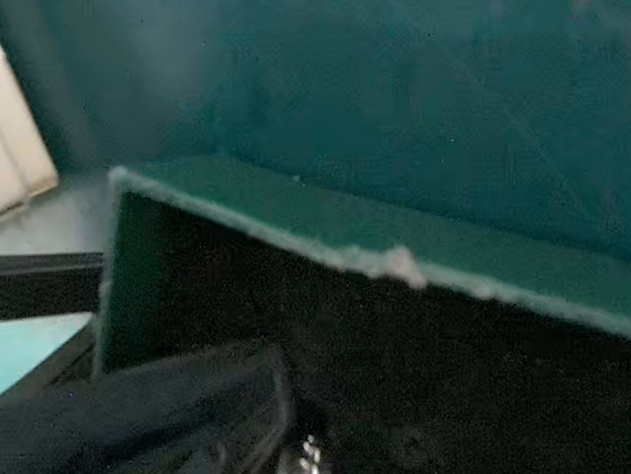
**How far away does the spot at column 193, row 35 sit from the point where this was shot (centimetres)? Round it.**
That's 12 centimetres.

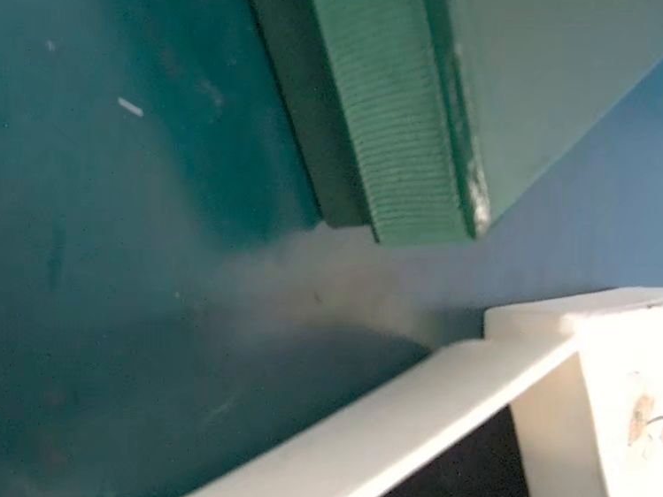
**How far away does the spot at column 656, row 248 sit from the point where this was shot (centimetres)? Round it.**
That's 23 centimetres.

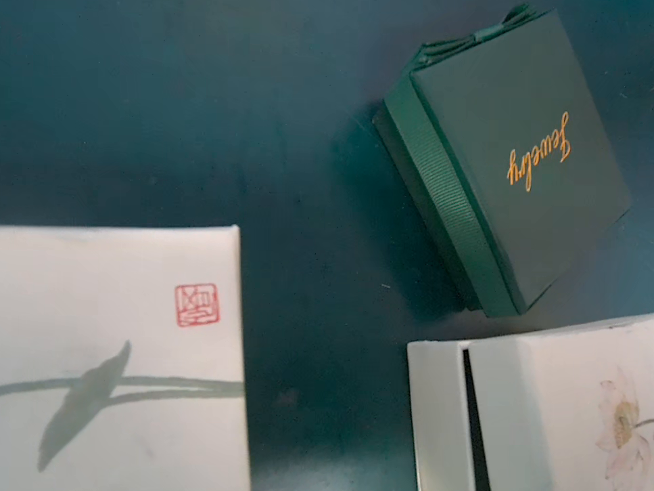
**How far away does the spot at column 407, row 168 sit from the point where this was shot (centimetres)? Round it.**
That's 16 centimetres.

